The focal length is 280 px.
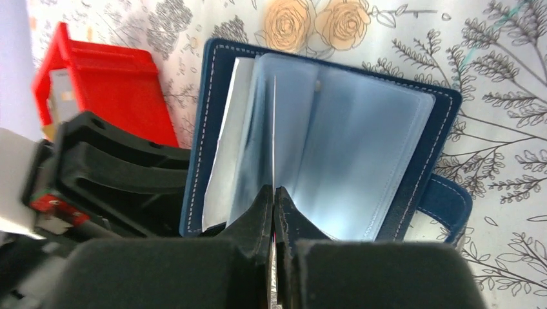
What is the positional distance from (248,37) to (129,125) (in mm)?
129

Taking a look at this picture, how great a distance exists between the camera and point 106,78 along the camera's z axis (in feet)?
0.774

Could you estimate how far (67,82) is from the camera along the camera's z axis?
255mm

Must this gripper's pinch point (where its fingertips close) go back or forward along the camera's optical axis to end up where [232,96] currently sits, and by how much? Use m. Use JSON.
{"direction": "back", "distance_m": 0.028}

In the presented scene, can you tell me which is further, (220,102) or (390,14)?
(390,14)

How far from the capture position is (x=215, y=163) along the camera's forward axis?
13.0 cm

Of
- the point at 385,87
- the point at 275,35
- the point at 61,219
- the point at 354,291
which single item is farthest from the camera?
the point at 275,35

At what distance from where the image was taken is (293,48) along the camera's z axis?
0.182m

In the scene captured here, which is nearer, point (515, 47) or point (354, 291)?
point (354, 291)

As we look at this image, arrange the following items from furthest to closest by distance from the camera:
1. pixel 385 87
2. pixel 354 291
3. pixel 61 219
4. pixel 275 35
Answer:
pixel 275 35 → pixel 385 87 → pixel 61 219 → pixel 354 291

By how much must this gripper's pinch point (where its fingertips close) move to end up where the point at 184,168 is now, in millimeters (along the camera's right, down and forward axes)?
(-55, -12, 20)

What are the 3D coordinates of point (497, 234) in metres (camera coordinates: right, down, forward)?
(0.104, 0.036, 0.130)

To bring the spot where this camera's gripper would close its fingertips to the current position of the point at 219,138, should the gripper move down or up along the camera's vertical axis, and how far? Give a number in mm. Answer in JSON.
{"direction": "up", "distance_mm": 27}

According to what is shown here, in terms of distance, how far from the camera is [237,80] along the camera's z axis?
0.120 m

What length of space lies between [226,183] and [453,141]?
11.4 cm

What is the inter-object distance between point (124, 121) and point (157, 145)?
0.307 feet

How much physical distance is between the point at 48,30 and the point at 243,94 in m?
0.529

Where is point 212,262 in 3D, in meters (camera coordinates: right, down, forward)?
(-0.007, 0.012, 0.032)

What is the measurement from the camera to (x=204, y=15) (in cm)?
22.8

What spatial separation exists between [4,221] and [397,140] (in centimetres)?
16.6

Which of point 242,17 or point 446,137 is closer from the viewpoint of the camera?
point 446,137

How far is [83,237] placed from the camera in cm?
12.4

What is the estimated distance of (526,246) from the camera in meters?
0.125

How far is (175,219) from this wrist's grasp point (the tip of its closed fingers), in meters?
0.059

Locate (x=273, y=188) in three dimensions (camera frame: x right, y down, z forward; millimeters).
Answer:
(-1, 15, 136)

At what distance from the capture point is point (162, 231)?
0.490 ft

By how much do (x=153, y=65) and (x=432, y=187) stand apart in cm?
26.6
